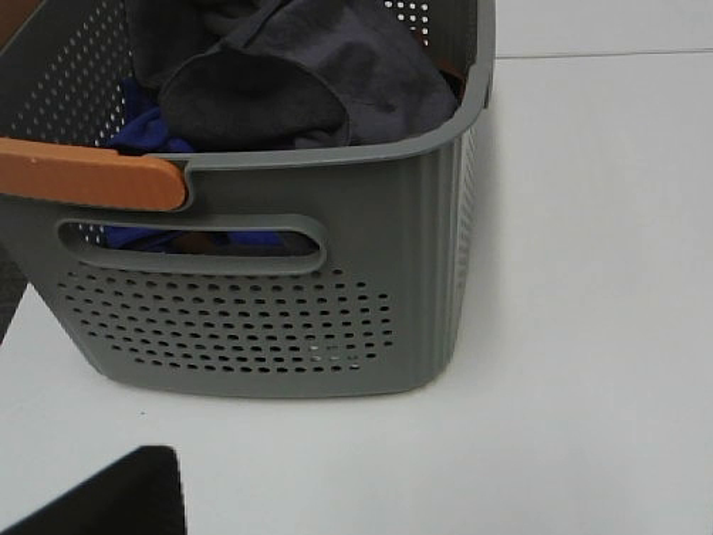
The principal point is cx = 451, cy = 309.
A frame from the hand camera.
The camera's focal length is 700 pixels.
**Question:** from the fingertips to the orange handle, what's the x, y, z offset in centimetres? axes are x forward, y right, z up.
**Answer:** (16.2, -14.6, 8.5)

